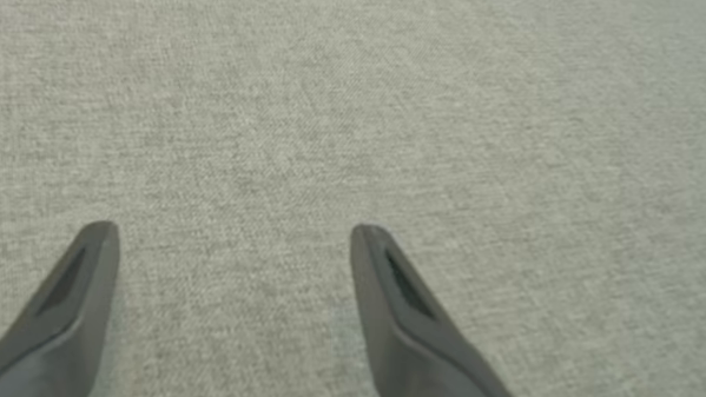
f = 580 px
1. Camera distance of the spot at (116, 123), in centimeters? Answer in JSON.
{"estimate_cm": 13.0}
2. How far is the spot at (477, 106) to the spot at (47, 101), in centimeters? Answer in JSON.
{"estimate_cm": 12.2}
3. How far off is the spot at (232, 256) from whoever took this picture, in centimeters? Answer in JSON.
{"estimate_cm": 11.6}
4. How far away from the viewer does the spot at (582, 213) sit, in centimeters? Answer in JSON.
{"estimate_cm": 16.3}
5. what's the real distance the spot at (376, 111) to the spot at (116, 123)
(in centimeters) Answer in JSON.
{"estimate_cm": 7.2}
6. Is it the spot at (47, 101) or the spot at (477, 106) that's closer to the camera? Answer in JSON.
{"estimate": "spot at (47, 101)"}
